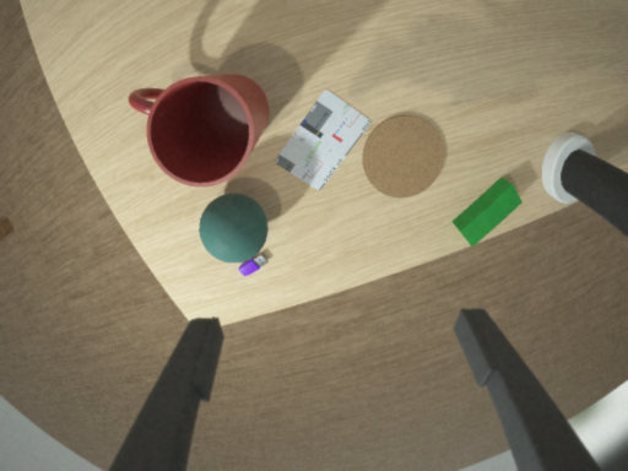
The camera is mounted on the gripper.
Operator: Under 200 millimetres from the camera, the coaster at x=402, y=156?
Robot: Nope
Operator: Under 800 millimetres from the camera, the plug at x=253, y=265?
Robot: Yep
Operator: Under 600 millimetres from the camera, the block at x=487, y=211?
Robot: Yep
